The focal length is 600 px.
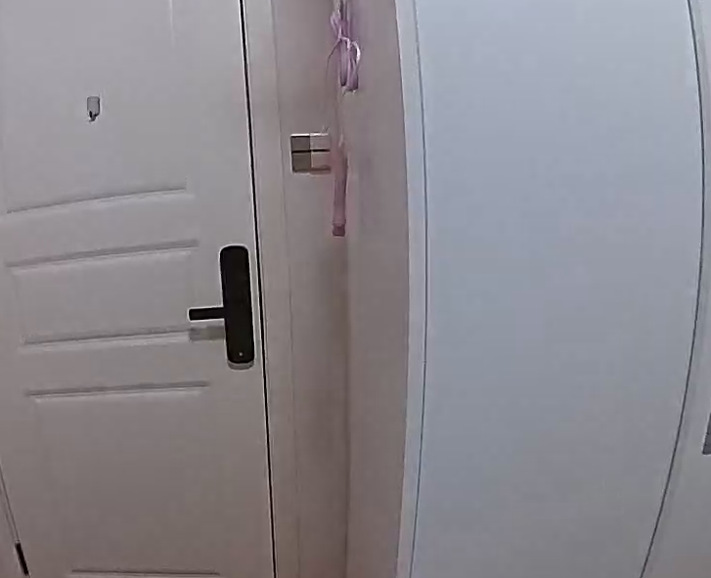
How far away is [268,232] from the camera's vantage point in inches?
55.01

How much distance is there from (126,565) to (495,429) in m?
1.318

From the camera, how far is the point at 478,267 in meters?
0.646

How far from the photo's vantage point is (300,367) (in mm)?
1475

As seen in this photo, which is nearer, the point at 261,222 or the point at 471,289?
the point at 471,289

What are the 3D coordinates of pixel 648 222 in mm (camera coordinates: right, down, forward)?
(346, -96, 649)

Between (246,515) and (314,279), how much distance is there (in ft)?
2.212

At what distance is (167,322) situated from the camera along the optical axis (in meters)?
1.406

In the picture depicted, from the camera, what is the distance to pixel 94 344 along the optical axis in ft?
4.547

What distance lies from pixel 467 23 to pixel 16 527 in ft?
5.529

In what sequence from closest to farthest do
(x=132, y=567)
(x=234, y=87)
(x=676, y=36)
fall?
(x=676, y=36) → (x=234, y=87) → (x=132, y=567)

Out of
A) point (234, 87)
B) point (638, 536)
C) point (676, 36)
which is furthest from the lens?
point (234, 87)

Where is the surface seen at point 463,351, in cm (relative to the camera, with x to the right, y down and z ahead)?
(12.1, 6.6, 66.5)

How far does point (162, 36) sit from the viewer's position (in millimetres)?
1276

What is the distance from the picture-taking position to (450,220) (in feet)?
2.072

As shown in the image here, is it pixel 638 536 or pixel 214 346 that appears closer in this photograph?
pixel 638 536

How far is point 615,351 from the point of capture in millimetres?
682

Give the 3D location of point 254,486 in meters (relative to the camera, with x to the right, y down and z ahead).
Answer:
(-0.265, 0.523, 1.516)

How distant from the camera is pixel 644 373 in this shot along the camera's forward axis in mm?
691

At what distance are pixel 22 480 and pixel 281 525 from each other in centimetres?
74.8

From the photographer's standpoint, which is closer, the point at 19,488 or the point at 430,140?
the point at 430,140

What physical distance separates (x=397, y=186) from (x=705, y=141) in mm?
393

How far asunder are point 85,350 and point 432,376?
1043 mm
